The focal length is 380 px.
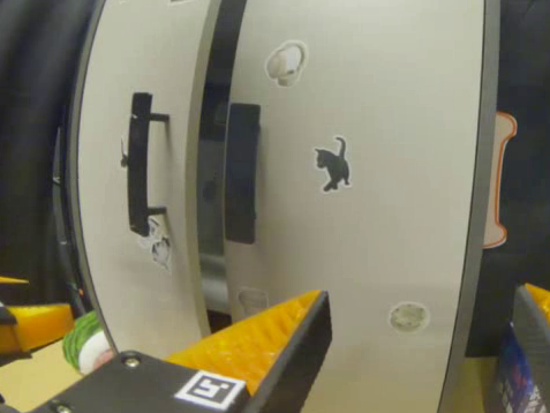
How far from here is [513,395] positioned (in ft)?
1.573

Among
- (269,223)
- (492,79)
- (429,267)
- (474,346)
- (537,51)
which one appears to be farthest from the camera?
(474,346)

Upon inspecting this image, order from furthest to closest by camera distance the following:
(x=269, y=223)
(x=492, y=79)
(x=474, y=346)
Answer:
(x=474, y=346) → (x=269, y=223) → (x=492, y=79)

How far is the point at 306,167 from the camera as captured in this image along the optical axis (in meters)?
0.384

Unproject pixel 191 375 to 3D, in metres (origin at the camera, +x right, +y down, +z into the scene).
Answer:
(-0.028, 0.054, 0.095)

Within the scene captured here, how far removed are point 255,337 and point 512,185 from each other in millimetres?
710

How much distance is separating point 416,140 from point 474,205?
9.7 cm

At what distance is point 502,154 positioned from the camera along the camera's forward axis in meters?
0.624

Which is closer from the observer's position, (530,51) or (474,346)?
(530,51)

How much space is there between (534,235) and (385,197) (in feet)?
1.738

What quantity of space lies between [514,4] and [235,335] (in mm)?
800

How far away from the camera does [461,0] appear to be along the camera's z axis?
28.3 centimetres

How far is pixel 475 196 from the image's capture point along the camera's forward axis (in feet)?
1.071

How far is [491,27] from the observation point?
0.279 metres

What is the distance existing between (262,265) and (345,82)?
0.250 meters

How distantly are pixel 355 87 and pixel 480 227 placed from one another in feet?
0.689

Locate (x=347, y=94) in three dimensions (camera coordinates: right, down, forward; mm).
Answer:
(70, -128, 350)

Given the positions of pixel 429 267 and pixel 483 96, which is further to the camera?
pixel 429 267

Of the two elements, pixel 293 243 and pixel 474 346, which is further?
pixel 474 346

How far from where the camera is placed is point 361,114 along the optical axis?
1.147ft

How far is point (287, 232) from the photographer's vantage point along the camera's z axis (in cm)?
40.8

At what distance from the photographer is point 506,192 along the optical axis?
644mm

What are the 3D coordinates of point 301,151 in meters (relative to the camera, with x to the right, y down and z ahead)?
(0.027, -0.064, 0.382)
